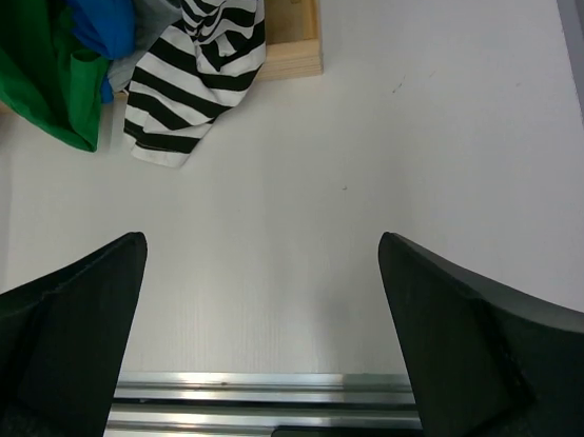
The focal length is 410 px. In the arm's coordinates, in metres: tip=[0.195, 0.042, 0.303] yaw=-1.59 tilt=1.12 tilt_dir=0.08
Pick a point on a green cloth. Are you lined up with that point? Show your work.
Green cloth: pixel (40, 73)
Going straight down, the gripper lands at: (325, 273)
Gap right in the image: about -0.267 m
Gap up in the image: about 0.199 m
Image right, in the arm's axes = (cos(yaw), sin(yaw)) = (cos(-1.59), sin(-1.59)) = (-0.019, -1.000)
Image up, in the arm's axes = (-sin(yaw), cos(yaw)) = (1.000, -0.019)
Move = gap right * image right + gap up * image up = -0.267 * (-0.019, -1.000) + 0.199 * (1.000, -0.019) = (0.204, 0.263) m
Target = tip + move = (0.195, 0.042) + (0.204, 0.263) = (0.399, 0.305) m
Distance to move = sqrt(0.204^2 + 0.263^2) = 0.333 m
Lined up (within 0.02 m)? 0.333 >= 0.02, so no
